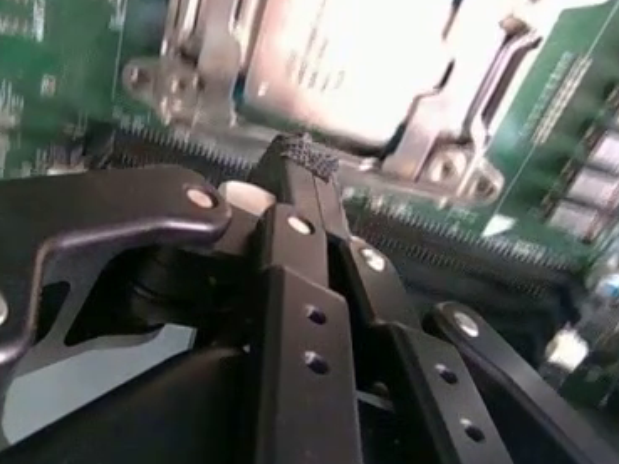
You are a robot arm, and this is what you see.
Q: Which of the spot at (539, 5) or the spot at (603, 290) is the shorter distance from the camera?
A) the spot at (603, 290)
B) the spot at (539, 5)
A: B) the spot at (539, 5)
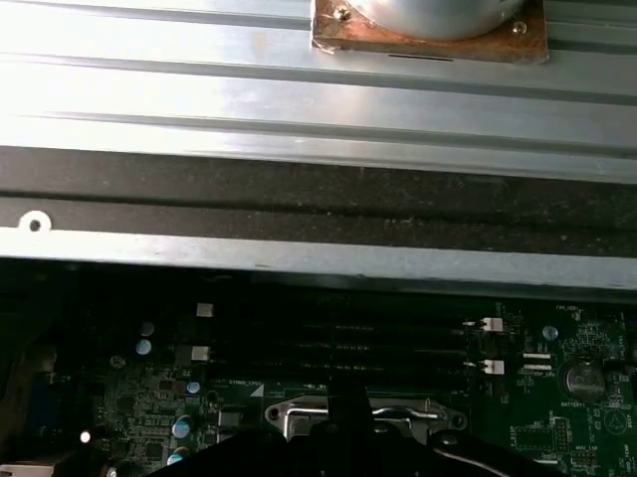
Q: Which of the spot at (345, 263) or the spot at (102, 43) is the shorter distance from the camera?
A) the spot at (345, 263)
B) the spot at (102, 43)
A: A) the spot at (345, 263)
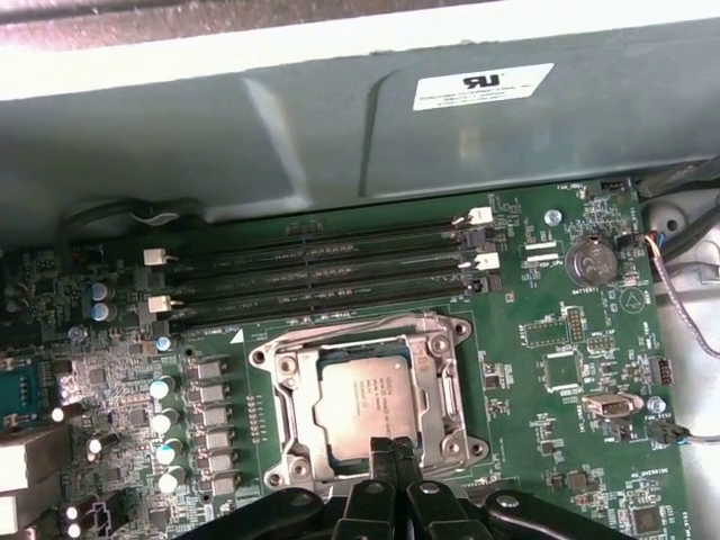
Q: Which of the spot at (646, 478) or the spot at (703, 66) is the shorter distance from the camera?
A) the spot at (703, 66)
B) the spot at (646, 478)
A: A) the spot at (703, 66)
